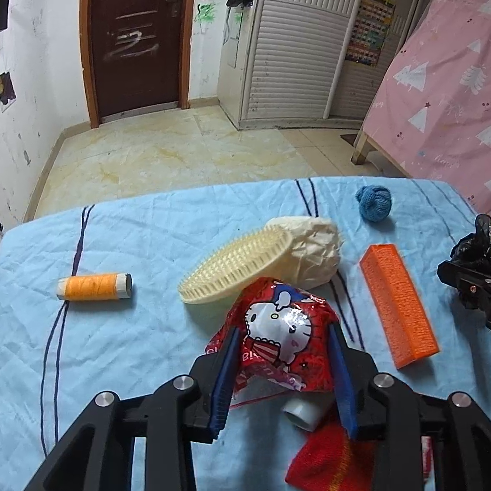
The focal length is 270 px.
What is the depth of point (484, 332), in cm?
19.0
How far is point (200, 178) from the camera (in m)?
1.38
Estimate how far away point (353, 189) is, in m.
0.26
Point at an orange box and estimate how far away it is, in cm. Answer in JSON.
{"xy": [407, 329], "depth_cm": 15.4}
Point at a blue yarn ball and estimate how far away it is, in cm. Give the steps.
Position in the image: (373, 200)
Edges: (370, 185), (379, 221)
Size in the image = sqrt((379 - 370)^2 + (221 - 185)^2) = 37 px
Actual size ≈ 3.4 cm
Distance = focal length * actual size / size in the image = 270 * 3.4 / 37 = 24.8 cm
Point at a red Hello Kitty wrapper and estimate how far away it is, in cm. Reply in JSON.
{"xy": [282, 322], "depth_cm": 10.7}
